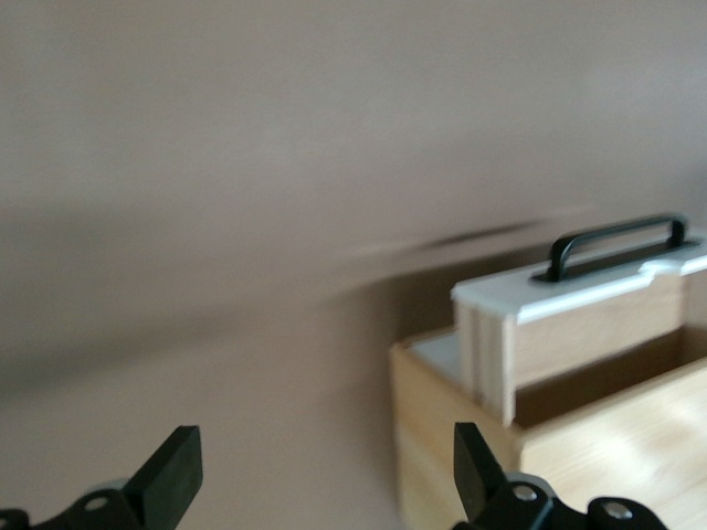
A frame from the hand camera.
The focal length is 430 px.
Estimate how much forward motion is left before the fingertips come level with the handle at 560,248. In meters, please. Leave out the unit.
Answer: 0.207
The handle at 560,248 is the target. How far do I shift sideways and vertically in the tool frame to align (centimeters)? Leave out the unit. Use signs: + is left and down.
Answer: (-18.4, -6.2)
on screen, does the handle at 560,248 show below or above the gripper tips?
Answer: above
